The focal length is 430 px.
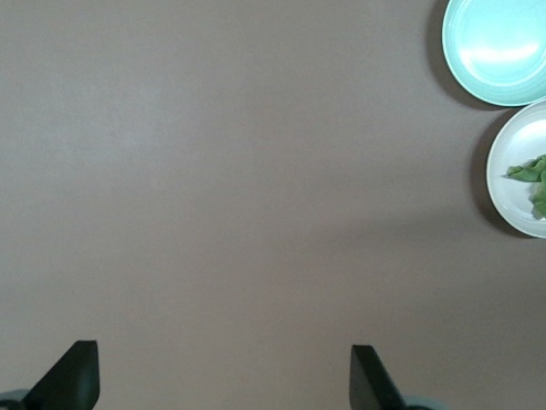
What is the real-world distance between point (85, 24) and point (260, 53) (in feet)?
0.808

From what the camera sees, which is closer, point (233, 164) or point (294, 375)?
point (233, 164)

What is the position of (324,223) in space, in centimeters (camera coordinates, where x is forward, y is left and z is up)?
(63.3, -7.4, -2.7)

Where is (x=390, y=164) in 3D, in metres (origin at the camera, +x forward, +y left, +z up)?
(0.624, -0.168, 0.059)

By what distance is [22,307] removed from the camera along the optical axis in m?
0.635

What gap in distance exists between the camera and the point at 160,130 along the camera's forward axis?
0.605 metres

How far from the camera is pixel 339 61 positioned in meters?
0.600

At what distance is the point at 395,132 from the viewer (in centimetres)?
61.8

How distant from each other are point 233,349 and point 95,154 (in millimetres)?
359

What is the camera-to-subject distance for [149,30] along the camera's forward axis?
584mm

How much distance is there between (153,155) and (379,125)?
0.327 meters

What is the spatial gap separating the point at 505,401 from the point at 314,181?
1.514 feet

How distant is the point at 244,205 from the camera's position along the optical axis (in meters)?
0.625

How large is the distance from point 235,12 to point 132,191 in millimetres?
292

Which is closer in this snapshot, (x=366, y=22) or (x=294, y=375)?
(x=366, y=22)

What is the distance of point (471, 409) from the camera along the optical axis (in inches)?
26.93

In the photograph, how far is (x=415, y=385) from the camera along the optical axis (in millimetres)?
675

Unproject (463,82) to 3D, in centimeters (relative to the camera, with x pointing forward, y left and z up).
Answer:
(59.1, -25.8, 16.7)

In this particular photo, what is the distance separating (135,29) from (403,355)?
0.622 m

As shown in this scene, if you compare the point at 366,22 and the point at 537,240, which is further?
the point at 537,240

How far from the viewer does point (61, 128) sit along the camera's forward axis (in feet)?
1.964
